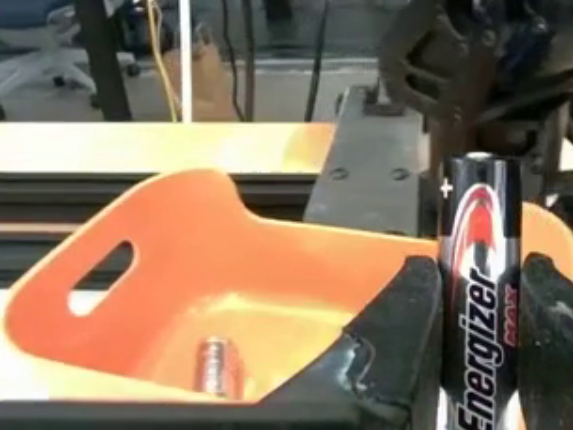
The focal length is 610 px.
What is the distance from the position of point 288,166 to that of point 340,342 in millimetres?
291

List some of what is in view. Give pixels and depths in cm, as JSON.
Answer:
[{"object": "silvery battery", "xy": [211, 365], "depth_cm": 21.7}, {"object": "black Energizer battery", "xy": [474, 241], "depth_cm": 9.4}]

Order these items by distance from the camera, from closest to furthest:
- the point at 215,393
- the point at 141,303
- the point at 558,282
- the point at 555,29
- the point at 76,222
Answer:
1. the point at 558,282
2. the point at 555,29
3. the point at 215,393
4. the point at 141,303
5. the point at 76,222

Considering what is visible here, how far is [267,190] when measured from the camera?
321 millimetres

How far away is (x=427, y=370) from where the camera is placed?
0.070 metres

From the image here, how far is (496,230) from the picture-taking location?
9.3cm

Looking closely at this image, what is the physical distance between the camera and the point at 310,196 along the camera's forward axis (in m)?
0.283

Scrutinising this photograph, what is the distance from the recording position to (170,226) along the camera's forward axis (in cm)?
23.9

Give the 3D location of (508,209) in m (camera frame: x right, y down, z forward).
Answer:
(0.036, -0.001, 0.094)

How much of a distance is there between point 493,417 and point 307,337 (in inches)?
5.91

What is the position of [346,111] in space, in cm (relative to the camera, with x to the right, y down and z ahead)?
(3.7, -6.3, 36.7)

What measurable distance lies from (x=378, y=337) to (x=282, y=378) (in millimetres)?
157

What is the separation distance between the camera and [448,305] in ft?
0.313

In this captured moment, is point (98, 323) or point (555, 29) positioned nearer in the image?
point (555, 29)

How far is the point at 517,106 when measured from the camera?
0.203 metres

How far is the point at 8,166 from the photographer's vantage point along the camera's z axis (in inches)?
15.64

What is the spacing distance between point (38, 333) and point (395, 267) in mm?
119

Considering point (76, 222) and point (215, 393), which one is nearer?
point (215, 393)
